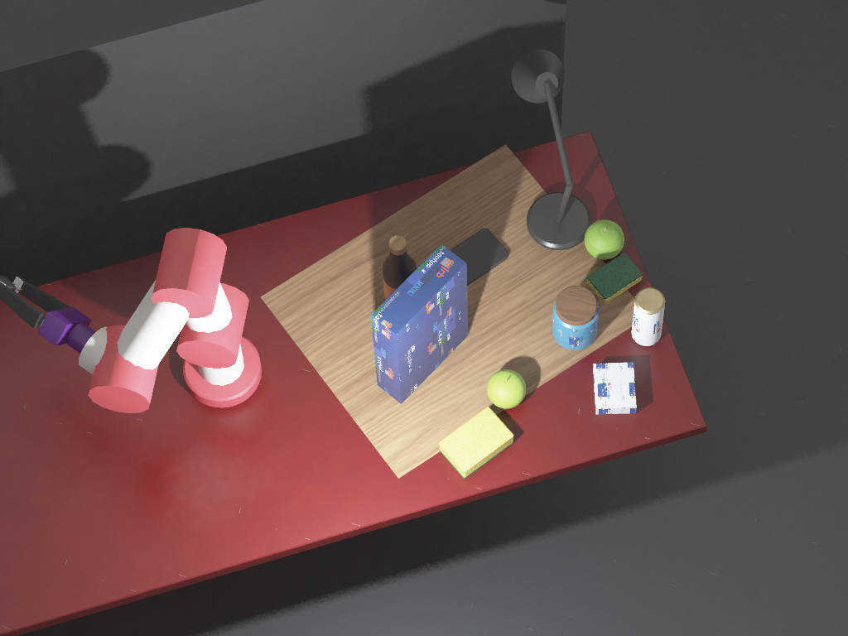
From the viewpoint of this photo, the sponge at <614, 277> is 4.76 m away.
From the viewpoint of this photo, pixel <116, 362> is 4.40 m away.
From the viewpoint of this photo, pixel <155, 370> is 4.44 m away.
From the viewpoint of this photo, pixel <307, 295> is 4.78 m away.
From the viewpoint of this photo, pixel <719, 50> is 5.72 m away.
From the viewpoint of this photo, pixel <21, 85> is 4.56 m away.
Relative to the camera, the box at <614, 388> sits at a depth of 4.65 m.
